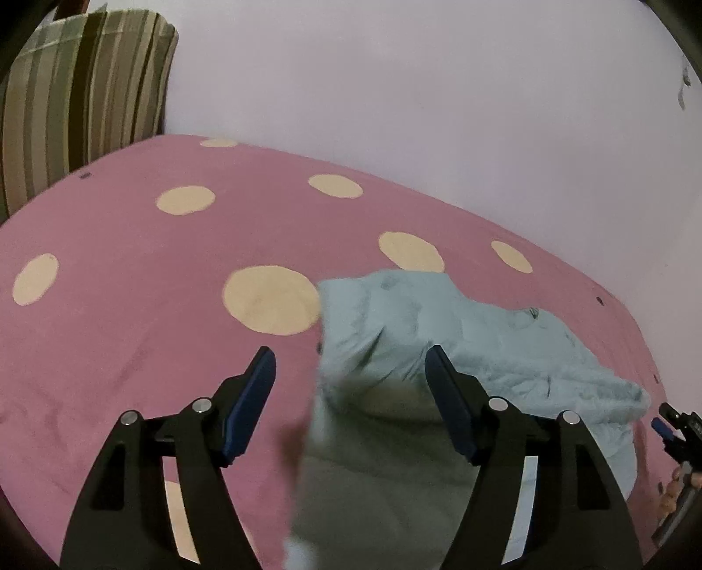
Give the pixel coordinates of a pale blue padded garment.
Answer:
(417, 314)

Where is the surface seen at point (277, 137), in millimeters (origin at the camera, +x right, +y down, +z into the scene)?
(-202, -395, 624)

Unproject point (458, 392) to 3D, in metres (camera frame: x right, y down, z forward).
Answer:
(0.036, 0.036, 0.082)

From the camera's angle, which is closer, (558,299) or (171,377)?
(171,377)

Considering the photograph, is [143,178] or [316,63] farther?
[316,63]

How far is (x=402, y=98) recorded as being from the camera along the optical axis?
20.05 inches

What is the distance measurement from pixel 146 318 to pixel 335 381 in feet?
0.648

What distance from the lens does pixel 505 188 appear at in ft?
1.891

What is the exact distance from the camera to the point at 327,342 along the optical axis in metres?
0.235

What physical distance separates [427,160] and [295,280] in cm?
47.9

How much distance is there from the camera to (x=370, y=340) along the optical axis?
249 mm

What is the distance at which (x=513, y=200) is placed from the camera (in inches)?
23.12

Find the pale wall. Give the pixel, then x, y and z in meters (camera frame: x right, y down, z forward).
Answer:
(439,110), at (0.199, -0.405, 0.506)

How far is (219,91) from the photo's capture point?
552 mm

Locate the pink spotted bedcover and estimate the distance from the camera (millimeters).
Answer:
(132, 307), 212 millimeters

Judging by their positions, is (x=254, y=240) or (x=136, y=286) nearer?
(x=136, y=286)

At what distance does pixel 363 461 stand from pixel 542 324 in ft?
1.154

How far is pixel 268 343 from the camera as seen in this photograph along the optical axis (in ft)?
0.786

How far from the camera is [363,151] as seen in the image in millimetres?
609

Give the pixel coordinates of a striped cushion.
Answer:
(84, 101)

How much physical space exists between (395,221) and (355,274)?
0.185 meters
